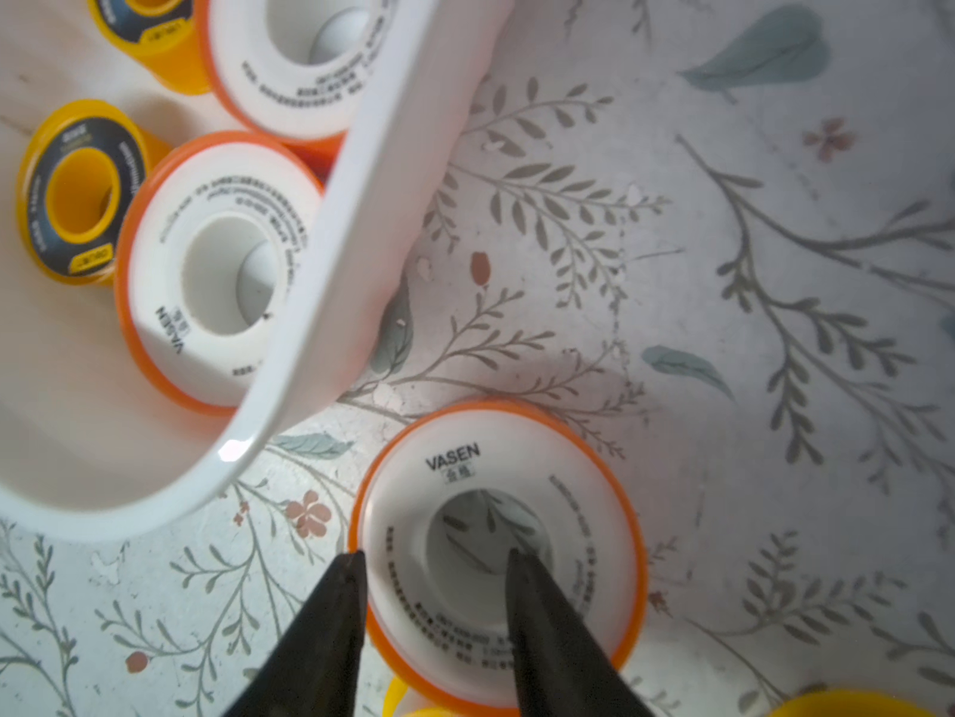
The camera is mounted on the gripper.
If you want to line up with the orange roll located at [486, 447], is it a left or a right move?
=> right
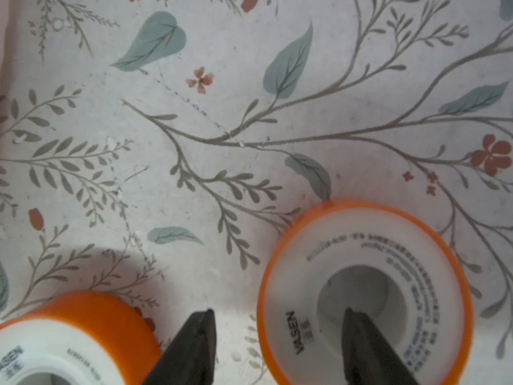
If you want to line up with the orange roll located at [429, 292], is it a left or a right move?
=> right
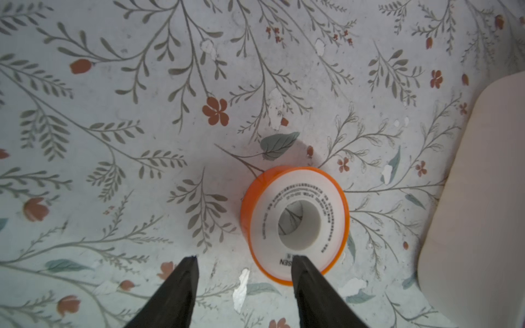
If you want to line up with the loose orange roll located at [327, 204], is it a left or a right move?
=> right
